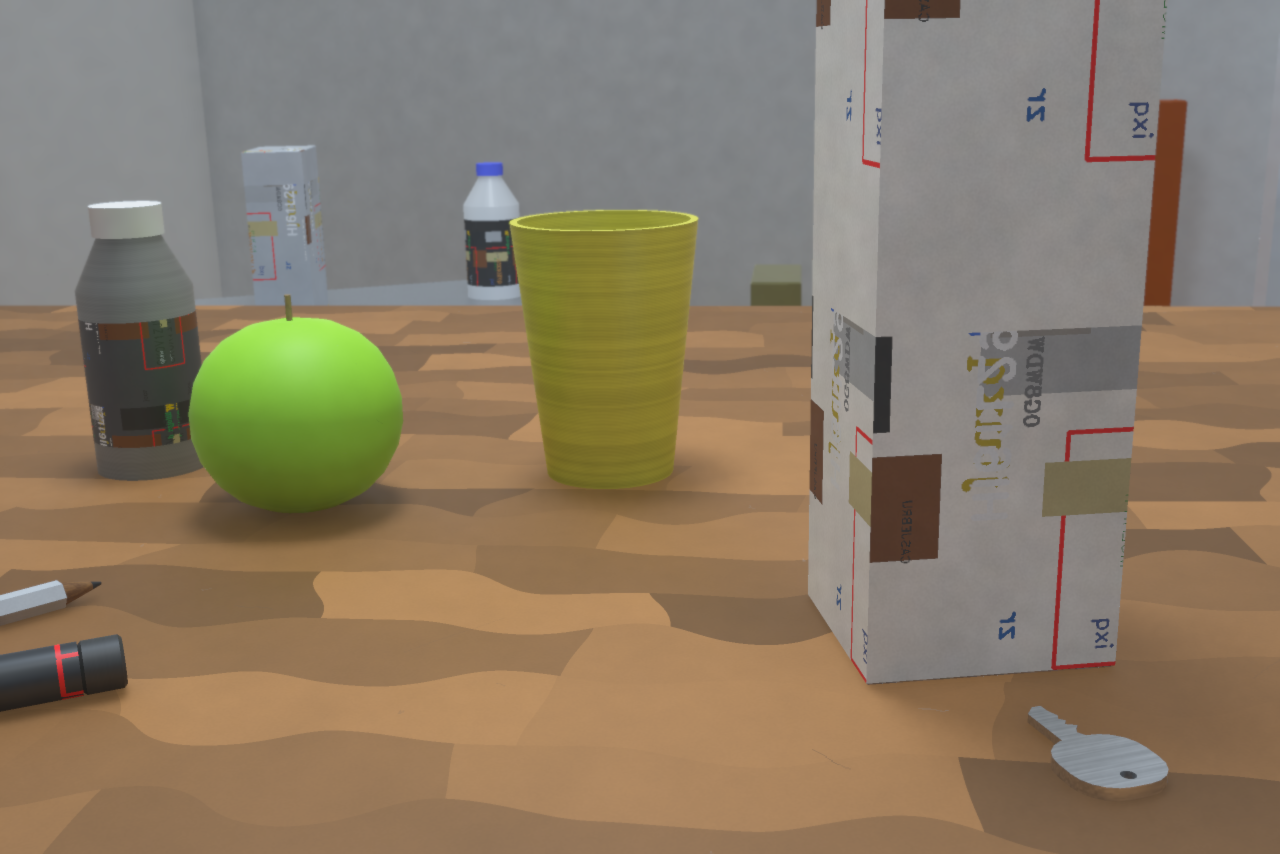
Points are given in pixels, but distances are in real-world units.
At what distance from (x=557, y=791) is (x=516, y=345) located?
554mm

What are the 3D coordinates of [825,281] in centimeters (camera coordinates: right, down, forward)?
(5.6, -4.4, 40.7)

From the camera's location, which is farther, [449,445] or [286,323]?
[449,445]

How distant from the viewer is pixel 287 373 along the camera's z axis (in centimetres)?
50.7

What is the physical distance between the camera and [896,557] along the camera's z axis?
14.79 inches

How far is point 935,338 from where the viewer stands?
1.184 feet

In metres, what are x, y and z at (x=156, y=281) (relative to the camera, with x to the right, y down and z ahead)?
(-0.207, -0.062, 0.579)

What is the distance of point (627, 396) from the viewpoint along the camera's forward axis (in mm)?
555

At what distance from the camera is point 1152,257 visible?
2.908 metres

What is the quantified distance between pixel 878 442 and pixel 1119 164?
96 millimetres

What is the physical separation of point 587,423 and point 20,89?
146.98 inches

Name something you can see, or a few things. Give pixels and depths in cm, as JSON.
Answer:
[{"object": "bottle", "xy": [137, 345], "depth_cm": 57.8}]

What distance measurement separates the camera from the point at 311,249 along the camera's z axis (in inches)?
54.24

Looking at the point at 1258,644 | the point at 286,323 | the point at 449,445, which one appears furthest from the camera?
the point at 449,445

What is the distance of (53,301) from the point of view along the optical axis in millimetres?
3918

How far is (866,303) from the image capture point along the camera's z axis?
365mm

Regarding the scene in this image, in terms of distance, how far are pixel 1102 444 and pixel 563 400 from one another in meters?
0.245

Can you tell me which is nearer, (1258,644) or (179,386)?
(1258,644)
